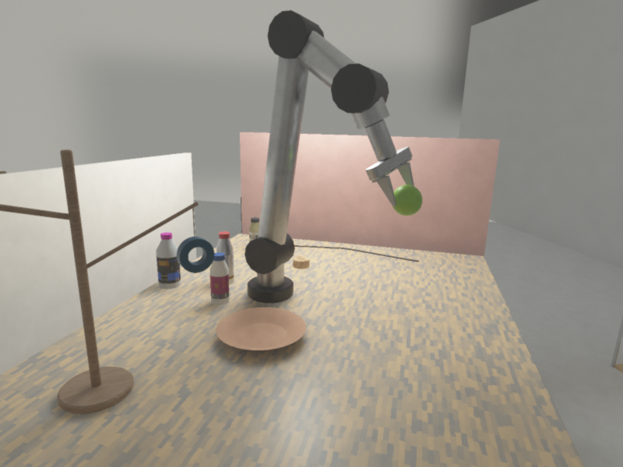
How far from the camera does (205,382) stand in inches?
28.59

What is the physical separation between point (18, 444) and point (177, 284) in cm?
58.0

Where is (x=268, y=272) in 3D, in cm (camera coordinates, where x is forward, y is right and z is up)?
(103.1, -10.8, -9.8)

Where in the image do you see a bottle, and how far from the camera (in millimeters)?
[167, 262], 1106 millimeters

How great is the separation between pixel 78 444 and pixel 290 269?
780mm

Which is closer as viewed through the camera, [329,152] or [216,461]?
[216,461]

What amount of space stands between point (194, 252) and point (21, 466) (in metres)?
1.248

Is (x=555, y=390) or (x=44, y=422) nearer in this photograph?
(x=44, y=422)

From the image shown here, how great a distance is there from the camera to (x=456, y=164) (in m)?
1.475

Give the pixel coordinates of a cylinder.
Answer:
(300,262)

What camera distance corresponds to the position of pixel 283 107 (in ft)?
3.052

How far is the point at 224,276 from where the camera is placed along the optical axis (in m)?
1.022

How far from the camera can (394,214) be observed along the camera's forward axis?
5.164 feet

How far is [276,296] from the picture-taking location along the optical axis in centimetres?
104.6

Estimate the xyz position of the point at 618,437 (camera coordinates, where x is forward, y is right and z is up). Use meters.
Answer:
(1.623, 1.208, -0.804)

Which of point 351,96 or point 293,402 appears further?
point 351,96

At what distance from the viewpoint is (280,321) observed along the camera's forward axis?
936 mm

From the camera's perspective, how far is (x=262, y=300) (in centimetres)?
104.7

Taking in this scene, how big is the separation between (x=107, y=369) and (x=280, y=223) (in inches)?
19.08
